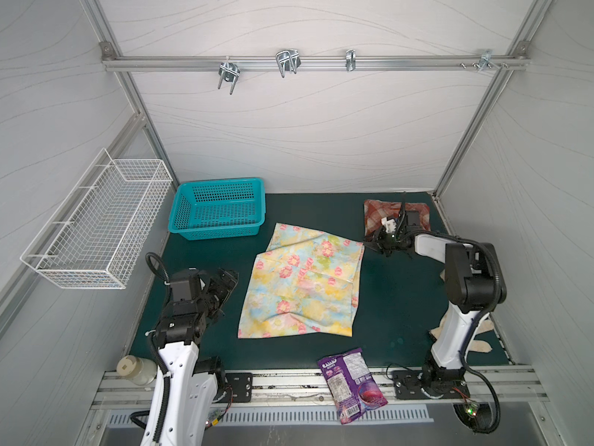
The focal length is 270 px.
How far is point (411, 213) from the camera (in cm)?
84.2
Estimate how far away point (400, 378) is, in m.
0.763
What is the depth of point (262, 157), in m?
1.115
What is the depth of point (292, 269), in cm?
97.5
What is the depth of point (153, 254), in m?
0.604
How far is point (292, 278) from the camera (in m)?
0.959
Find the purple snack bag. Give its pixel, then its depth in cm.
(354, 389), 72.5 cm
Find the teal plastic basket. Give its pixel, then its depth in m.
(232, 208), 1.188 m
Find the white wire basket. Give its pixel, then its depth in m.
(99, 234), 0.701 m
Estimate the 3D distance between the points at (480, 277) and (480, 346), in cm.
42.3
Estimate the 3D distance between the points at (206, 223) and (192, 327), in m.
0.646
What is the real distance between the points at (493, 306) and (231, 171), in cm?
101.5
